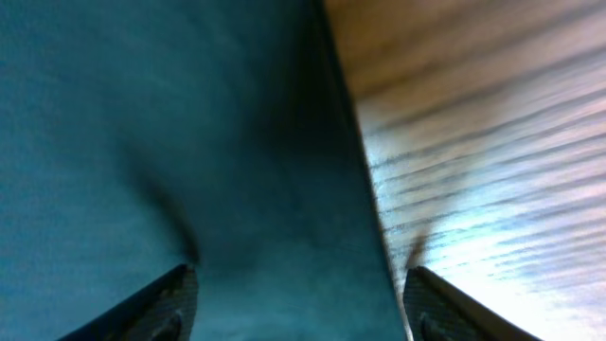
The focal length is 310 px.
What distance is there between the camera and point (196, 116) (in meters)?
0.069

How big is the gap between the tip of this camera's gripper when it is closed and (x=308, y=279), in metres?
0.007

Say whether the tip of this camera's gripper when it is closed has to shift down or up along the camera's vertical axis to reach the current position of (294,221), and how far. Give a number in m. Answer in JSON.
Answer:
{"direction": "up", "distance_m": 0.020}

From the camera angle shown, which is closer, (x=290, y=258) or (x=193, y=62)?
(x=193, y=62)

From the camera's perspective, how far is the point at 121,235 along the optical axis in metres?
0.094

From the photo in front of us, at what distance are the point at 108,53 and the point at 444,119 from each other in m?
0.071

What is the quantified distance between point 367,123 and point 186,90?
1.57 inches

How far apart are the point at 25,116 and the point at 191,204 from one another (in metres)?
0.044

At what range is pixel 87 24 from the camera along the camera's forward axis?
5.8 centimetres

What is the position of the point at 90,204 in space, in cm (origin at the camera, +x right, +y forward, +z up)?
(-6.0, 8.7, -1.0)

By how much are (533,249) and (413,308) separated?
0.039 m

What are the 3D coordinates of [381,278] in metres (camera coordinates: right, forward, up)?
(0.027, 0.101, -0.036)

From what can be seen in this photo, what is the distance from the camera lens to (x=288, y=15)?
0.179ft

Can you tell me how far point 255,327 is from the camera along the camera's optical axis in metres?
0.113

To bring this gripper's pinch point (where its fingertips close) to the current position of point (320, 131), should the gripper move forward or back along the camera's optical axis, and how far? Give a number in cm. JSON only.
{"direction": "back", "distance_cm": 2.6}

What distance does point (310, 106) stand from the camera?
65 mm

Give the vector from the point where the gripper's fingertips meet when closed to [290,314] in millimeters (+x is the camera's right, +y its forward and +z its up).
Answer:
(-3, 15, -17)

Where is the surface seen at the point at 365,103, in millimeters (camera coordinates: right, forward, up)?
(14, 64, 14)

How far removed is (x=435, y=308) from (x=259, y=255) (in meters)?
0.050

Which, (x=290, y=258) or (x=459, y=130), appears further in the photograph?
(x=290, y=258)

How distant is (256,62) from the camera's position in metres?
0.060

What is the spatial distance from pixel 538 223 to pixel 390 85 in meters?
0.059

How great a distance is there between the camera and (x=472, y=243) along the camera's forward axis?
8.9cm

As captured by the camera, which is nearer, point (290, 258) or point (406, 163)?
point (406, 163)

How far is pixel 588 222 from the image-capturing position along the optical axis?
0.080 meters
